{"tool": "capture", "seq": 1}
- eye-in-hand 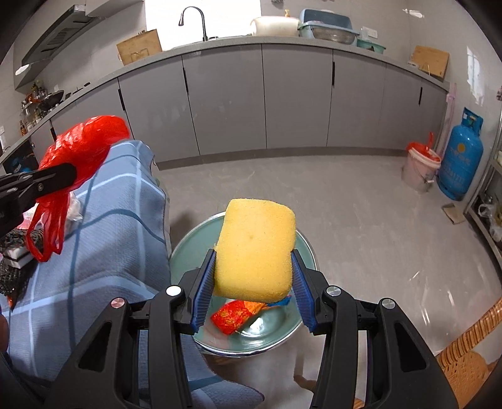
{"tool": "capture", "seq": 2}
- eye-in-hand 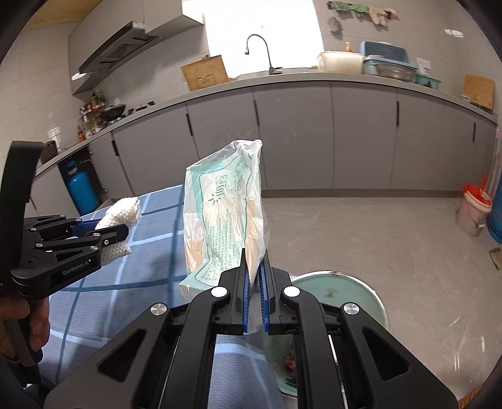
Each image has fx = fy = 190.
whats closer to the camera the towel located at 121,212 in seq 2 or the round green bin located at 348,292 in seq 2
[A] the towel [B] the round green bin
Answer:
[A]
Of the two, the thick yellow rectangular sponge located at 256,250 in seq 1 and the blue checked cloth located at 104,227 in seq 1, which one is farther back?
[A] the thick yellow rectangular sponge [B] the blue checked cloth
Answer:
[B]
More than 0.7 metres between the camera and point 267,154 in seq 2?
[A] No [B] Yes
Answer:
[B]
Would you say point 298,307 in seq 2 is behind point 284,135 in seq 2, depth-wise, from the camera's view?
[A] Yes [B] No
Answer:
[B]
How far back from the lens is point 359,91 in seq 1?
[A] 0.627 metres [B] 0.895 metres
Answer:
[B]
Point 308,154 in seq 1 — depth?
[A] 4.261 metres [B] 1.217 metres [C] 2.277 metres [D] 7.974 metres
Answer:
[B]
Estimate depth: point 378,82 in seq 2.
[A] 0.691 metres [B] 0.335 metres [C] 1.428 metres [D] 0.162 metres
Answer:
[A]
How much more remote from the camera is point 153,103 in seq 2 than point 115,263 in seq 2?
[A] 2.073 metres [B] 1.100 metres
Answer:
[B]
